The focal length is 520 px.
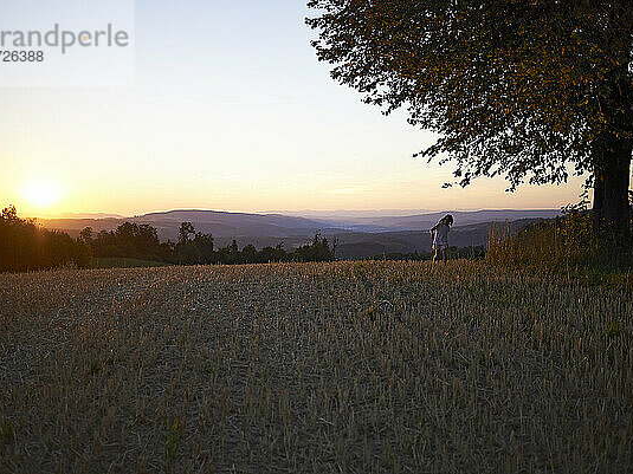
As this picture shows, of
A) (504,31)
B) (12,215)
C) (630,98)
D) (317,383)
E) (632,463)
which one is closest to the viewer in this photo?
(632,463)

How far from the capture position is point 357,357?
23.6 ft

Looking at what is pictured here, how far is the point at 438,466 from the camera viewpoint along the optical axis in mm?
4754

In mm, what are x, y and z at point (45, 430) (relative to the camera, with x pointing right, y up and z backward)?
(-2793, -2001, -5382)

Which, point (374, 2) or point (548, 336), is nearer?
point (548, 336)

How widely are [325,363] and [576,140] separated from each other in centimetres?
1212

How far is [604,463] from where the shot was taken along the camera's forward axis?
465cm

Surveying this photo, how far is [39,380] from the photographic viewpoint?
6.62m

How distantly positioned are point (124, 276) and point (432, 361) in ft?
31.7

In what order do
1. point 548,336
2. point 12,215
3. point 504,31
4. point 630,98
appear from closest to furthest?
point 548,336 < point 504,31 < point 630,98 < point 12,215

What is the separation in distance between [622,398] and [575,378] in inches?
21.4

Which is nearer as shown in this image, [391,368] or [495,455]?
[495,455]

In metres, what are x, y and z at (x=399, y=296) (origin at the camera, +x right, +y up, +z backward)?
(1.58, -1.13, -10.03)

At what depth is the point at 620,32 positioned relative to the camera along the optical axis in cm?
971

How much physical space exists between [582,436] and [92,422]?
16.1 feet

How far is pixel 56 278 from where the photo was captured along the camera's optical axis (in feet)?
46.5

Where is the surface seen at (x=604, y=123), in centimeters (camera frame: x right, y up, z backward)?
(734, 290, -1348)

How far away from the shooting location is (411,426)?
5.47 metres

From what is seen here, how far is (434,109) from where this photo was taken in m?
15.7

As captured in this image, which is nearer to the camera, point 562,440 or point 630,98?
point 562,440

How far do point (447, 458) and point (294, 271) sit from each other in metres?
8.84

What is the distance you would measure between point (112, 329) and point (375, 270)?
6634mm

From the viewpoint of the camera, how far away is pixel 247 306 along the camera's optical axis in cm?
973
